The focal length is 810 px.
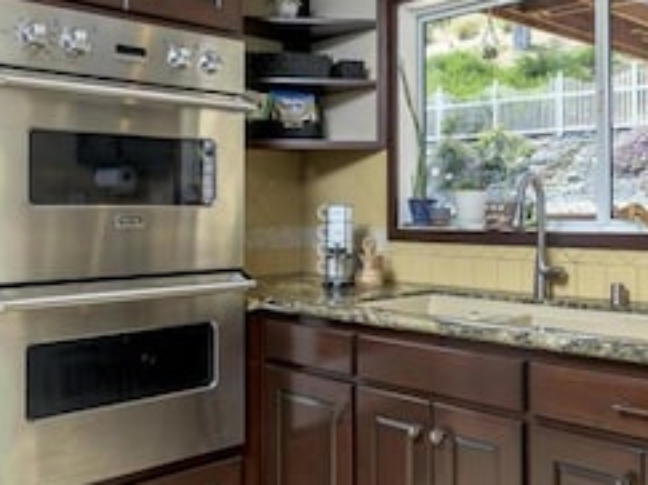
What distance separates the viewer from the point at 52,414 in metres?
2.43

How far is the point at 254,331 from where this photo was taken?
284 cm

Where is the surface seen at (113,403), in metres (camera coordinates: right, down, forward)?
(-0.58, 0.46, 2.54)

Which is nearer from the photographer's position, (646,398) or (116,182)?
(646,398)

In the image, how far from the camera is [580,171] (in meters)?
2.70

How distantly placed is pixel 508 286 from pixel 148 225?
4.01 feet

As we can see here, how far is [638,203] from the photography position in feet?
8.22

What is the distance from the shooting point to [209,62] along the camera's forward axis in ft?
8.73

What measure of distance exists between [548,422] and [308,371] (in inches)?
36.5

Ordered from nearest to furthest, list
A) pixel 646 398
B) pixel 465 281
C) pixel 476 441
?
pixel 646 398 < pixel 476 441 < pixel 465 281

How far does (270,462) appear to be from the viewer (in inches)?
112

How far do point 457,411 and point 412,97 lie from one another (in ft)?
4.96

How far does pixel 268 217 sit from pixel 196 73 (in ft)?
3.50

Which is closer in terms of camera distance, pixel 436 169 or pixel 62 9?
pixel 62 9

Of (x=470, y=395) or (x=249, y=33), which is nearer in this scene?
(x=470, y=395)

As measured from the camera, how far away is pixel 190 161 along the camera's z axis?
2650 mm

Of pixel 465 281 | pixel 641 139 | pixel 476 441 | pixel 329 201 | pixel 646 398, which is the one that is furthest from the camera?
pixel 329 201

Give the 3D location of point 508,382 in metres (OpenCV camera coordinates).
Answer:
(0.46, 0.35, 2.01)

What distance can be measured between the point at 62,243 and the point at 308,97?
133 cm

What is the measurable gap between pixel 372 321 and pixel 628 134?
1041 mm

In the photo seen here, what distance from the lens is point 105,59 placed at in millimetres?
2437

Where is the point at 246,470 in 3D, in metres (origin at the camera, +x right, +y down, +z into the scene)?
(-0.23, 0.74, 2.84)

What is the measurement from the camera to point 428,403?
7.31ft
